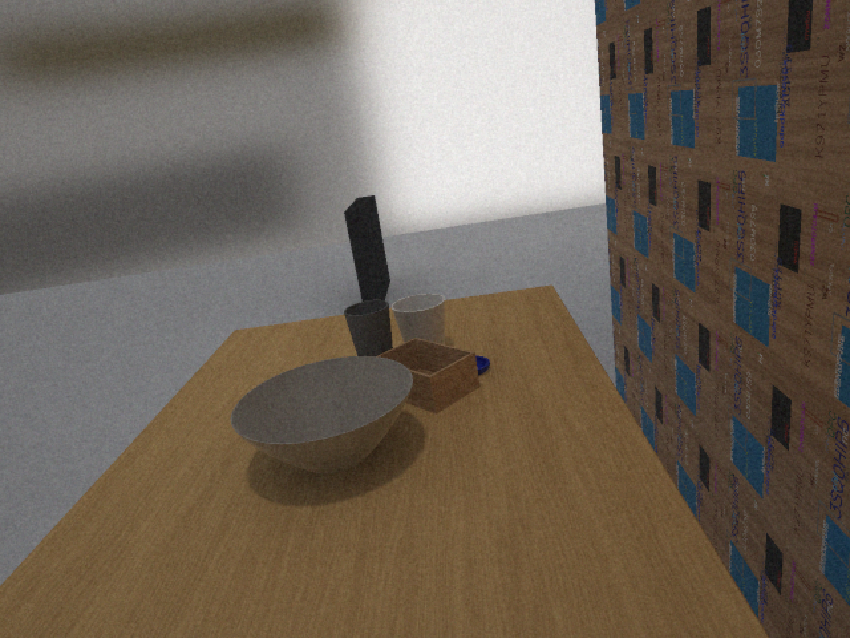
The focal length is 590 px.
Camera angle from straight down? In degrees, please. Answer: 71 degrees
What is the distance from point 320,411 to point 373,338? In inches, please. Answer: 6 inches
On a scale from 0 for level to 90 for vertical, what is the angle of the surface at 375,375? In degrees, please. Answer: 56 degrees
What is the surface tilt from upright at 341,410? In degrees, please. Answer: 43 degrees
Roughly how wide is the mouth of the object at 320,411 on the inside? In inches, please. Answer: 8 inches
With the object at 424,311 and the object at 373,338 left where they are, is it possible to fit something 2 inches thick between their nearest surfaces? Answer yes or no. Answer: no
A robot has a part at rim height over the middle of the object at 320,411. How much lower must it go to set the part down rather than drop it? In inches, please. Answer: 3 inches
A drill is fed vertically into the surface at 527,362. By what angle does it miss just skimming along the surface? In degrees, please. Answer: 90 degrees
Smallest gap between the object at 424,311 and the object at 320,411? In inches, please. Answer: 6 inches
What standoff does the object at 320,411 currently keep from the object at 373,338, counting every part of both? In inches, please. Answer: 3 inches
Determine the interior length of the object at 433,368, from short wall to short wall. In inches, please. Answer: 5 inches
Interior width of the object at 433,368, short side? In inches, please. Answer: 3 inches
